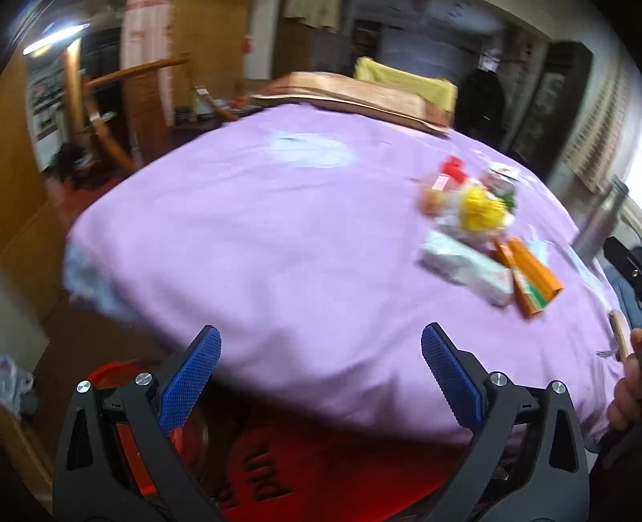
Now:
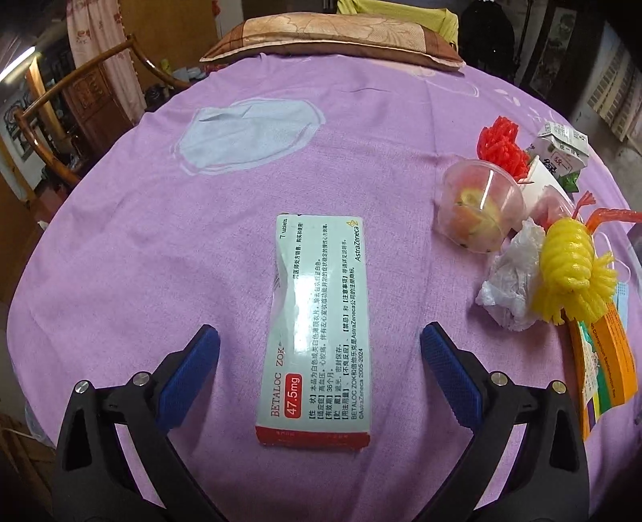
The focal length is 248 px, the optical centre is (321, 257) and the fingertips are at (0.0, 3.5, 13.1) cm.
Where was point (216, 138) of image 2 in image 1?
[293, 150]
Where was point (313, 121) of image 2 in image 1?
[350, 154]
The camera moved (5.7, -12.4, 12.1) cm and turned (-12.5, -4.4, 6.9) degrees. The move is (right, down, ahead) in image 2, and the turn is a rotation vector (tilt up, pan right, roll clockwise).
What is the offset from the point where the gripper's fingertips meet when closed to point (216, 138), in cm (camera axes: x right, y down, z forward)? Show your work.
Match in image 1: (293, 150)
Lens distortion: too large to triangulate
Depth ≈ 19.9 cm
Right of the camera ≈ -9.9 cm
Down from the camera ≈ -11.2 cm
Offset = (right, down, depth) - fingertips = (-9.9, -11.2, 19.9) - (0.0, 3.5, 13.1) = (-9.9, -14.7, 6.8) cm
Would closing now pinch that exact spot? no
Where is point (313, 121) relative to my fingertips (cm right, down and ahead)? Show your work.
Match in image 1: (350, 154)
Lens distortion: significant, but it mostly cancels in the depth
Corrected for the turn = (350, 154) rotated by (12.5, 4.4, -6.9) degrees = (357, 77)
Disparity in x = 357 - 313 = 44 px
Pixels from centre = 357 - 321 = 36 px
Depth = (focal length · move right - pixels from centre · move ahead) / disparity = (248 · 5.7 - 36 · 12.1) / 44 = (1413.6 - 435.6) / 44 = 978 / 44 = 22.2 cm
Right of the camera ≈ -0.8 cm
Down from the camera ≈ -13.7 cm
Offset = (right, down, depth) - fingertips = (-0.8, -13.7, 22.2) - (0.0, 3.5, 13.1) = (-0.8, -17.2, 9.1) cm
Would closing now pinch that exact spot? no
